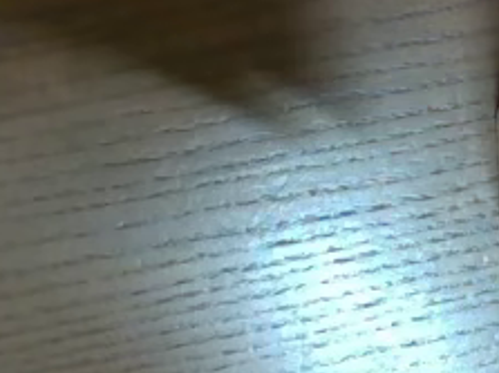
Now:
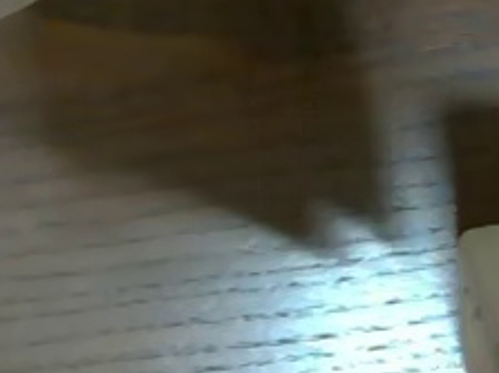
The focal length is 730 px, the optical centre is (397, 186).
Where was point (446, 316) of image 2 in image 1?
[486, 182]
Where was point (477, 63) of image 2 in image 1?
out of view
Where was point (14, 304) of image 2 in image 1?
[105, 190]
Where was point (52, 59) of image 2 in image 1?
out of view
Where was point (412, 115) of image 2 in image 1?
out of view
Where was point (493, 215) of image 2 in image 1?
out of view
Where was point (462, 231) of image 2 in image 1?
out of view
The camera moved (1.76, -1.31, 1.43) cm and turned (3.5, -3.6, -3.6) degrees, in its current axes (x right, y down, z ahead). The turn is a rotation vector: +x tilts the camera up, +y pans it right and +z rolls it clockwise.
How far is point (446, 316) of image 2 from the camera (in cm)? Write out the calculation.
Same point in image 1: (486, 182)
Lens distortion: small
Corrected for the turn = (486, 182) rotated by (-3.5, 3.6, 3.6) degrees = (532, 234)
Disparity in x = 532 - 446 = 86 px
Pixels from centre = 532 - 397 = 135 px
Depth = (focal length · move right - pixels from centre · move ahead) / disparity = (730 · 1.76 - 135 · 1.43) / 86 = (1284.8 - 193.05) / 86 = 1091.75 / 86 = 12.7 cm
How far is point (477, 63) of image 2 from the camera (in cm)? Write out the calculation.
Same point in image 1: out of view, so can't triangulate
Depth ≈ 10.9 cm
